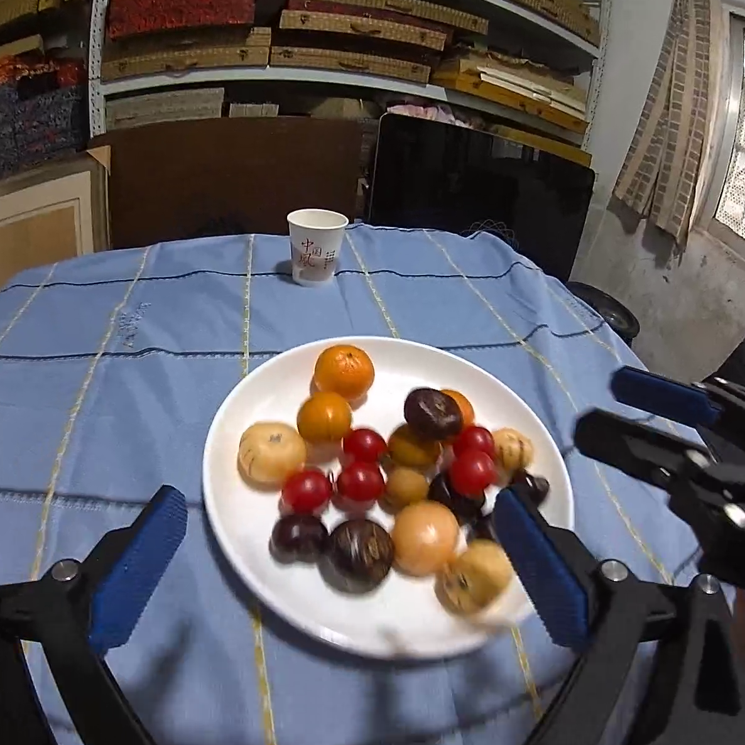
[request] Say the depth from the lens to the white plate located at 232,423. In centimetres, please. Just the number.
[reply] 25.7
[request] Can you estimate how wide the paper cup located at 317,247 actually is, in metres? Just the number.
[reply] 0.061
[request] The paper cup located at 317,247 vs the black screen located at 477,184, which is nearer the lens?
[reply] paper cup
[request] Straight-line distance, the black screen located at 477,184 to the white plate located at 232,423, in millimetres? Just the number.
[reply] 1307
